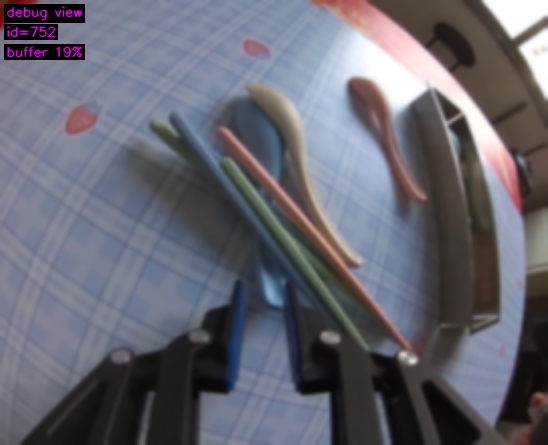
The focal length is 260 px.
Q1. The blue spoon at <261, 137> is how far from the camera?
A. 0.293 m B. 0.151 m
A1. B

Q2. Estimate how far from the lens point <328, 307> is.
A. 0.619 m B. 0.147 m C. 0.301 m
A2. B

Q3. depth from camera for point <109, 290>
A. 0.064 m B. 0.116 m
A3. B

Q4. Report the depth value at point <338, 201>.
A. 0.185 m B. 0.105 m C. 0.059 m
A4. A

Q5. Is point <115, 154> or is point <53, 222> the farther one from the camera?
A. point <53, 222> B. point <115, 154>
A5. B

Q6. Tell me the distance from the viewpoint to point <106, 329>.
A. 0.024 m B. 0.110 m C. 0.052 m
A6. B

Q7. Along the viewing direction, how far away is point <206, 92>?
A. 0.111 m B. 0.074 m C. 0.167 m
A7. C

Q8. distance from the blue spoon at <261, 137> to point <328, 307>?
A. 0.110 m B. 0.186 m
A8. A

